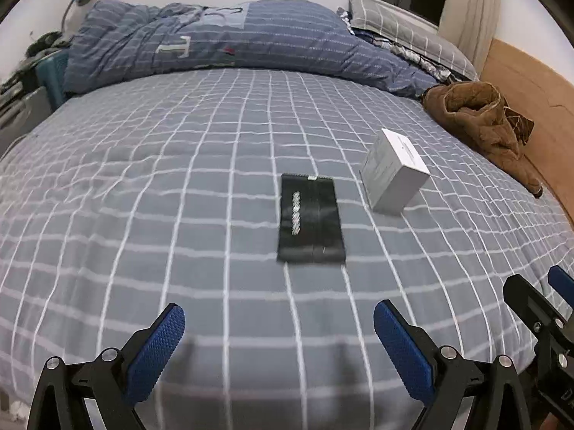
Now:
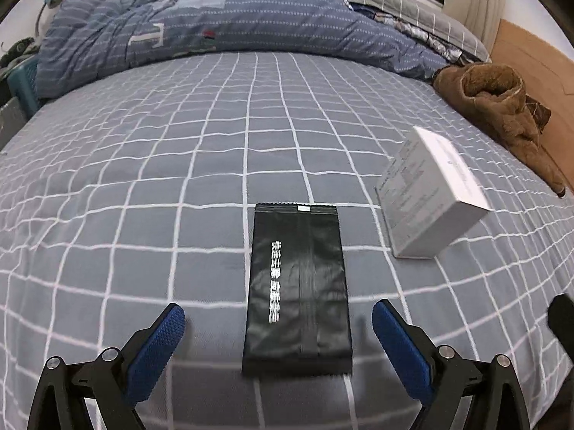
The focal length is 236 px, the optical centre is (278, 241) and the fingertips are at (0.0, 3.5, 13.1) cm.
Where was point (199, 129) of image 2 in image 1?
[235, 128]
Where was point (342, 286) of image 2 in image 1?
[337, 218]
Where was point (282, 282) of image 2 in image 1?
[300, 213]
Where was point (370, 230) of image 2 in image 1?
[355, 193]
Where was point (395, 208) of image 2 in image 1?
[370, 179]
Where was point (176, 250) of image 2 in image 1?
[231, 196]
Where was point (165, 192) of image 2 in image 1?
[218, 163]
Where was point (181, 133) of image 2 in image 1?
[221, 129]
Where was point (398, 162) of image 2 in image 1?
[372, 151]
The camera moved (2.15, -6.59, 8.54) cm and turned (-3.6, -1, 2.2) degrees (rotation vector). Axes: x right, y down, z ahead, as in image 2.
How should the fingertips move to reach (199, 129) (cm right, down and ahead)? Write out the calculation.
In image 1: (235, 128)
Lens distortion: too large to triangulate
Estimated depth ≈ 23.3 cm
Right of the camera ≈ -8.9 cm
Down from the camera ≈ -12.6 cm
Offset = (right, down, depth) - fingertips = (-8.9, -12.6, 23.3) - (0.0, 3.5, 13.1) = (-8.9, -16.1, 10.2) cm
Between the fingers? no
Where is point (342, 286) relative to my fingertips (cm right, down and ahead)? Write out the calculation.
In image 1: (337, 218)
Lens distortion: small
Corrected for the turn = (337, 218) rotated by (3.6, 1, -2.2) degrees = (341, 200)
Parallax in y = 200 - 286 = -86 px
Pixels from centre = 200 - 241 = -41 px
Depth = (focal length · move down - pixels from centre · move ahead) / parallax = (236 · (-6.59) - (-41) · 8.54) / (-86) = (-1555.24 - (-350.14)) / (-86) = -1205.1 / (-86) = 14.0 cm
Right of the camera ≈ 4.0 cm
Down from the camera ≈ 2.8 cm
Offset = (right, down, depth) - fingertips = (4.0, 2.8, 14.0) - (0.0, 3.5, 13.1) = (4.0, -0.7, 0.9) cm
Between the fingers? maybe
